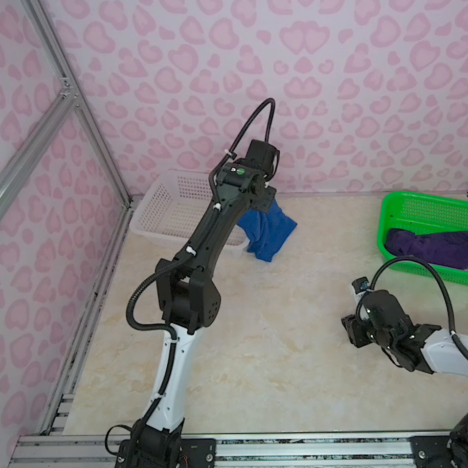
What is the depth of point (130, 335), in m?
0.92
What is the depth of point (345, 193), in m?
1.26
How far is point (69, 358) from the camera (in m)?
0.94
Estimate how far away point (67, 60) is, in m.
0.90
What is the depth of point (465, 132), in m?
1.09
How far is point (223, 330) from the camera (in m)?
0.93
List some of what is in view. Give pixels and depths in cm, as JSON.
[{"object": "left diagonal aluminium strut", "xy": [58, 107], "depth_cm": 88.1}]
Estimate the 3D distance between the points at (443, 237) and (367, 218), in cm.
23.3
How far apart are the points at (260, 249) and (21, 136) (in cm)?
61.7
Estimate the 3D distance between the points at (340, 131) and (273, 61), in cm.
28.2
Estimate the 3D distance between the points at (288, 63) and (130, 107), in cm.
45.4
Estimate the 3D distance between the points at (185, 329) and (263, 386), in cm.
31.4
